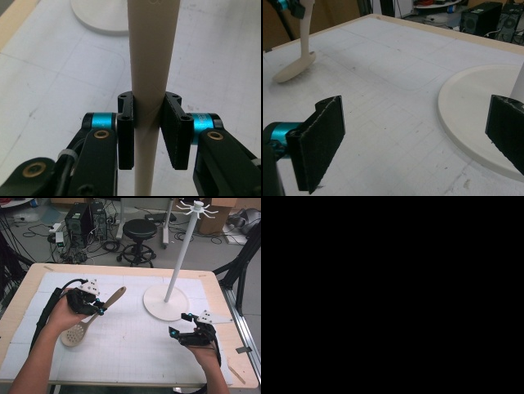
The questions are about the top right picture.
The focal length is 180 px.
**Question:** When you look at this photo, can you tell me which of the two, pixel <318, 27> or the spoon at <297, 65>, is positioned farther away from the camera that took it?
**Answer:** pixel <318, 27>

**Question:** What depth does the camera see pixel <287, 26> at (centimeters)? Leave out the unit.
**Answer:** 150.9

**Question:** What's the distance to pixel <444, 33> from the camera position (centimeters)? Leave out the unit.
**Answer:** 48.6

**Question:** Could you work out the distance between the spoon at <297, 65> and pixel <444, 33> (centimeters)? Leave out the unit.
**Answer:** 37.9

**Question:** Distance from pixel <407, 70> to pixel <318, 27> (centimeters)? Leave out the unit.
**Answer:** 165.4

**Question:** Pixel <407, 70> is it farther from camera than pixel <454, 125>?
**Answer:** Yes.

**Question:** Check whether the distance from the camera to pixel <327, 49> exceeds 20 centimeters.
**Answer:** Yes.

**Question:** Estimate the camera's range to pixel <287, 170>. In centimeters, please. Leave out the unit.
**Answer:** 21.4

